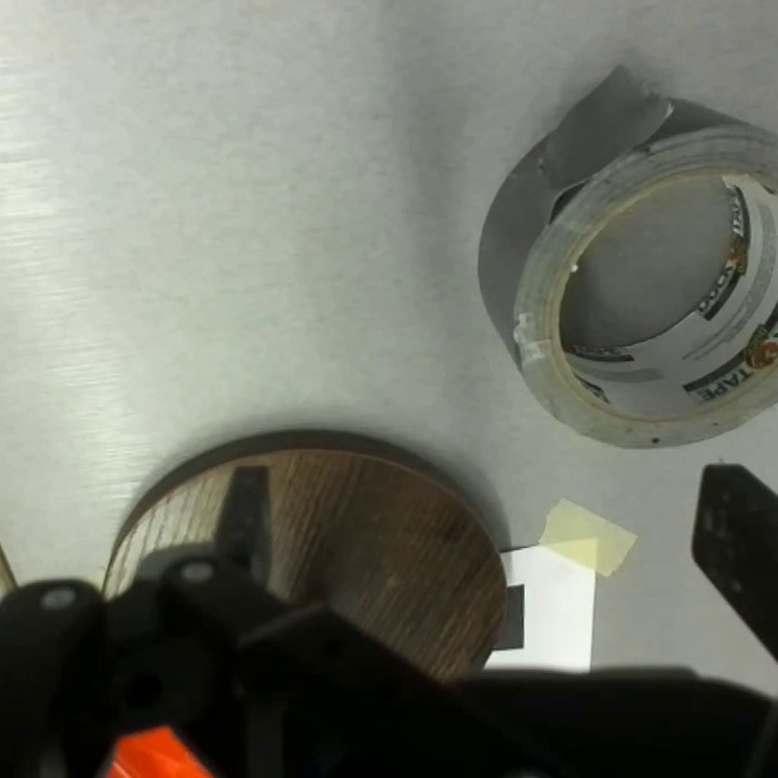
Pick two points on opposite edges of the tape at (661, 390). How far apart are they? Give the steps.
Real span ≈ 9.9 cm
Opposite edges: (590, 435), (734, 119)
Apparent span = √((734 - 590)² + (435 - 119)²) = 347 px
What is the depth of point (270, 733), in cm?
9.7
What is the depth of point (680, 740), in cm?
8.6
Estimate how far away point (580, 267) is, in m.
0.276
